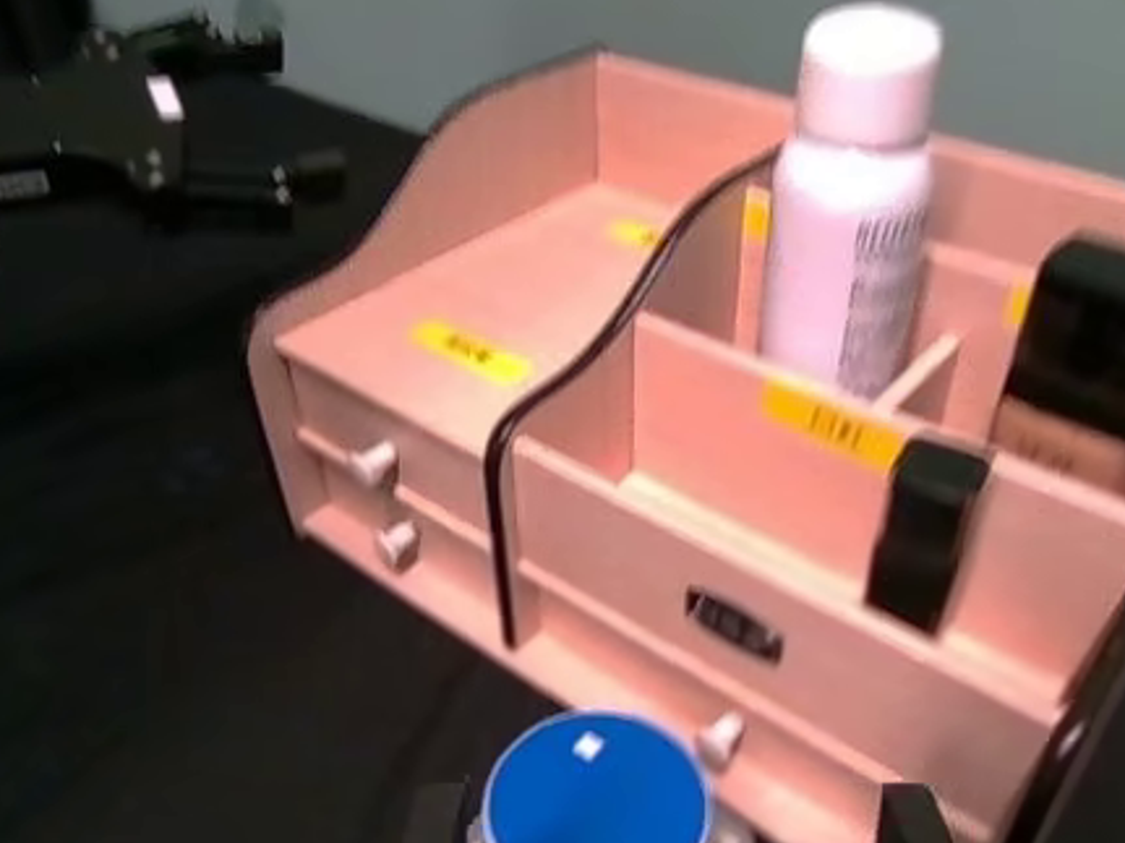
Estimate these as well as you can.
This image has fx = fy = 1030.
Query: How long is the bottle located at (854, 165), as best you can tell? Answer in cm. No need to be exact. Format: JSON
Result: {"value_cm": 10}
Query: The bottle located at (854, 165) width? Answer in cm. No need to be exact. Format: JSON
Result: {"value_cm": 4}
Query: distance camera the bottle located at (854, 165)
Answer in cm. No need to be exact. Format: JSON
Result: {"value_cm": 26}
